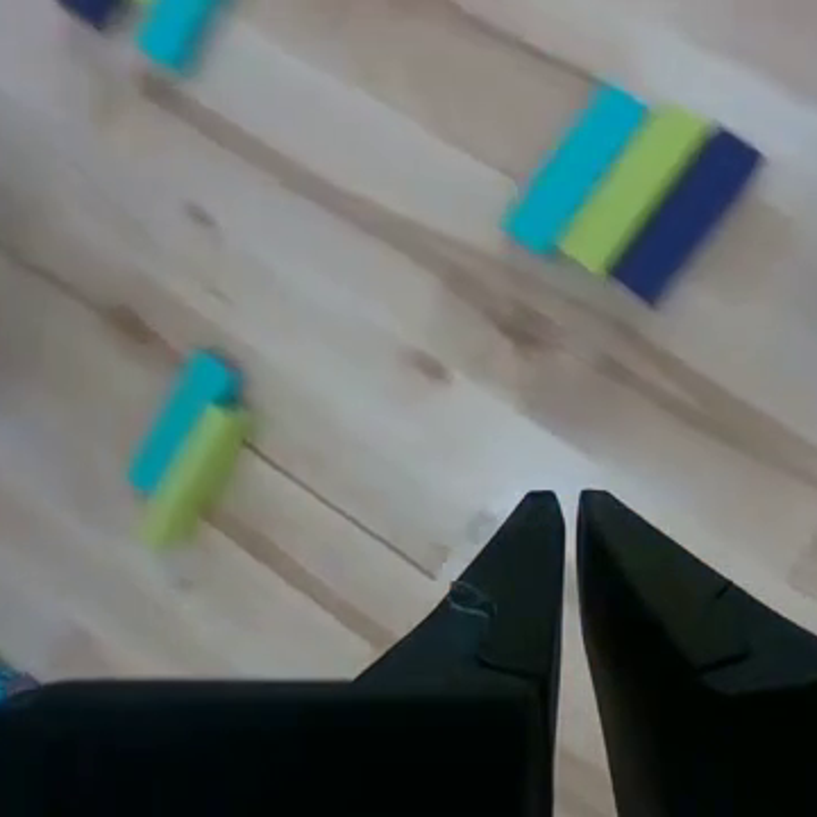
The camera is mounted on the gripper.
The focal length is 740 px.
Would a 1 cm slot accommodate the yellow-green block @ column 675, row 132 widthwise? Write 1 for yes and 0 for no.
0
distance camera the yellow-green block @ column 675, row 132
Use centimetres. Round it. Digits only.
31
